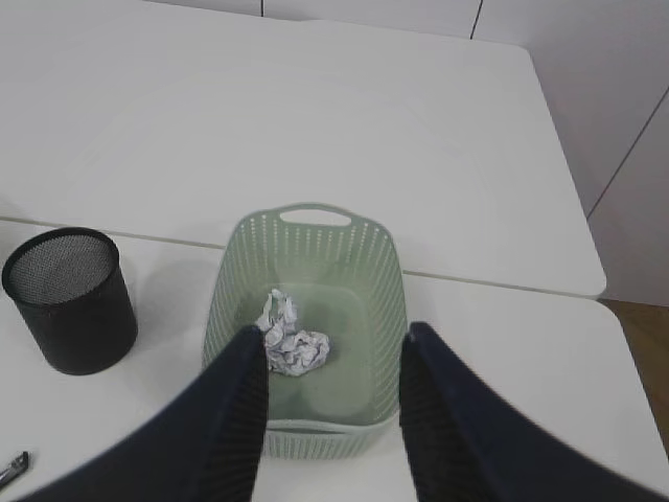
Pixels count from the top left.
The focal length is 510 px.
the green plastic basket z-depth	52.6 centimetres
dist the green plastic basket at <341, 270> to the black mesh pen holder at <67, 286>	25.6 centimetres
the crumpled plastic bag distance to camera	44.5 centimetres
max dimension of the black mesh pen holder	12.5 centimetres
